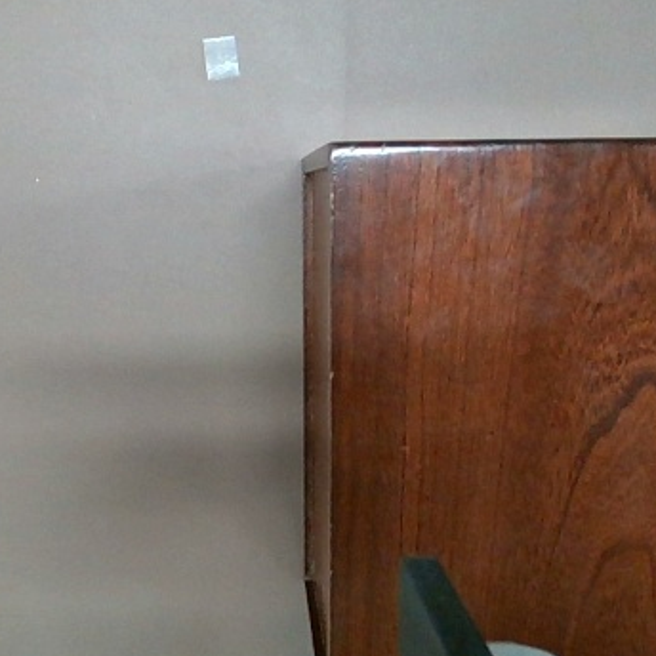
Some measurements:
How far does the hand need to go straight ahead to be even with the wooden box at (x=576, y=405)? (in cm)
About 20.2cm along the axis.
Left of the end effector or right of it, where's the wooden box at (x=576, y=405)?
For the wooden box at (x=576, y=405), it's right.
